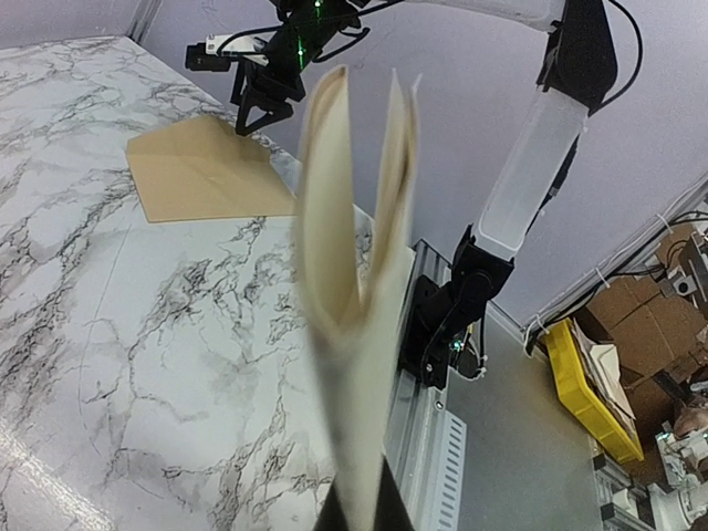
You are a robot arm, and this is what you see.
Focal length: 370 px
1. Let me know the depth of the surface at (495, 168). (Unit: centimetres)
57.9 cm.
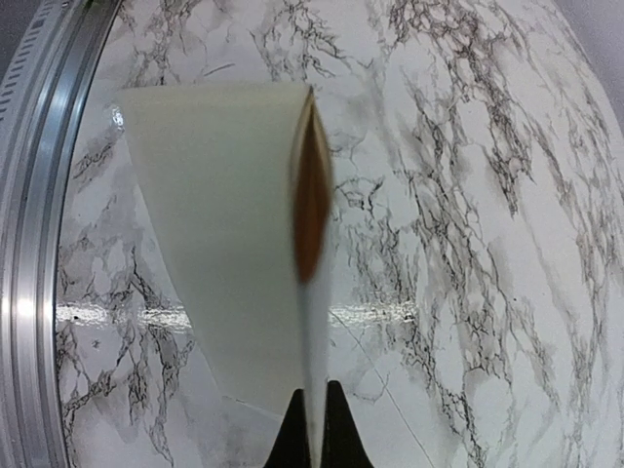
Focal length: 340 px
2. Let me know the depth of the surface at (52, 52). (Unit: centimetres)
24.9 cm.
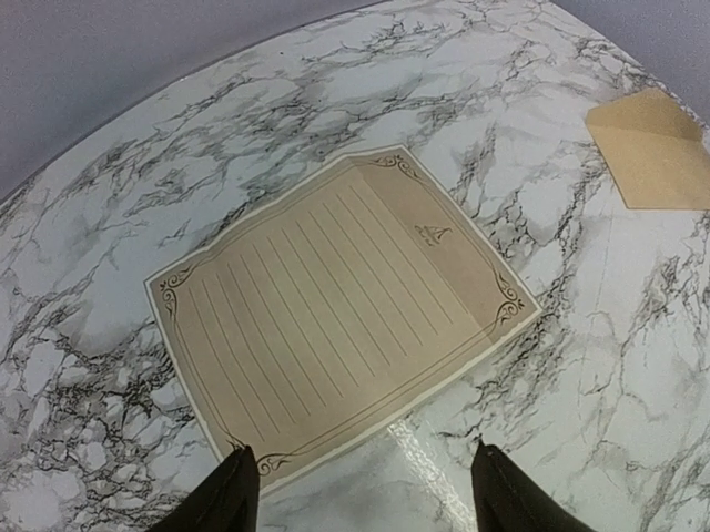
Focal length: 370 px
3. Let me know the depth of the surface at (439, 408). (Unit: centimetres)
23.0 cm.
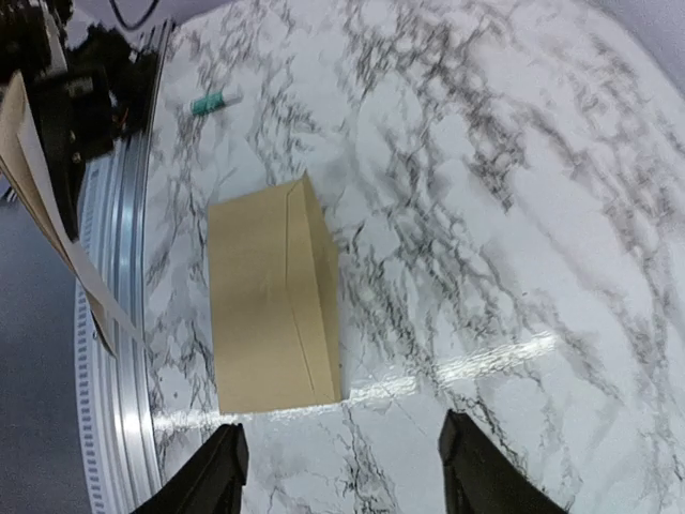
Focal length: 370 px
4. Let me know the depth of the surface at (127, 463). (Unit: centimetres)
31.1 cm.
